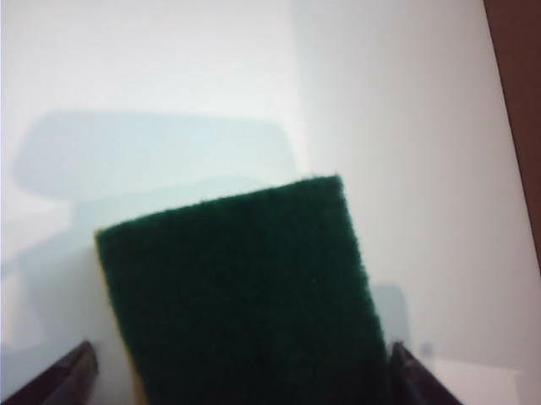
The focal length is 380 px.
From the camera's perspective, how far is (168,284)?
0.286 feet

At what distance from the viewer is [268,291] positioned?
0.097 m

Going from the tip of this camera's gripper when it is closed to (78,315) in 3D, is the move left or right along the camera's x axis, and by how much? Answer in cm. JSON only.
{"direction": "left", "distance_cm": 4.5}

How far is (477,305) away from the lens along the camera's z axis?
171 mm

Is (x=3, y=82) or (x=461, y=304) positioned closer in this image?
(x=3, y=82)

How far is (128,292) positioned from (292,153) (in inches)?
3.17

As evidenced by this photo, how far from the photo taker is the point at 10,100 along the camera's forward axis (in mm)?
107

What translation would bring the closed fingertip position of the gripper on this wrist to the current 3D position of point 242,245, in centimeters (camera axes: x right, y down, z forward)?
(0.0, -2.7, 0.2)

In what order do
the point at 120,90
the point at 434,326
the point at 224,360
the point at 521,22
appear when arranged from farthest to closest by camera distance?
the point at 521,22, the point at 434,326, the point at 120,90, the point at 224,360

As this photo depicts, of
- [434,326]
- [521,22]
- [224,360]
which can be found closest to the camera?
[224,360]

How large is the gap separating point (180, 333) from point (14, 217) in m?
0.057

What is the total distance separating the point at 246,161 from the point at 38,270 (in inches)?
2.75

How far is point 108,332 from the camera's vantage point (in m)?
0.108

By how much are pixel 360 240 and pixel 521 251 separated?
9.7cm

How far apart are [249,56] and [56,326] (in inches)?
4.25

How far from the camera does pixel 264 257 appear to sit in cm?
9.8

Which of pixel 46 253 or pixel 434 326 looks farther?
pixel 434 326

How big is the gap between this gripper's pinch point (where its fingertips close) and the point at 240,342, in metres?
0.005

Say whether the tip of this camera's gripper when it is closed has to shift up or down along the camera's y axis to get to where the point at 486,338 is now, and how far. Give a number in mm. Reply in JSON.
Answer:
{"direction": "down", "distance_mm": 22}

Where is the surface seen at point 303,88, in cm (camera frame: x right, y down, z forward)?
(1.0, -4.5, 15.1)

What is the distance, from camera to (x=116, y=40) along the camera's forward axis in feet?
0.403

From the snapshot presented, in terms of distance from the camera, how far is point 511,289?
7.18 inches

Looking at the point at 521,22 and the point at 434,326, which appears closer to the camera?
the point at 434,326

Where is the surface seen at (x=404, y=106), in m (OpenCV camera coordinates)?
(0.057, -0.044, 0.173)

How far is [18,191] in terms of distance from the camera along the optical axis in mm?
104

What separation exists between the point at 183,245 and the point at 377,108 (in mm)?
112

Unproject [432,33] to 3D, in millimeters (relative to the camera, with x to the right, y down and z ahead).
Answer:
(76, -84, 189)
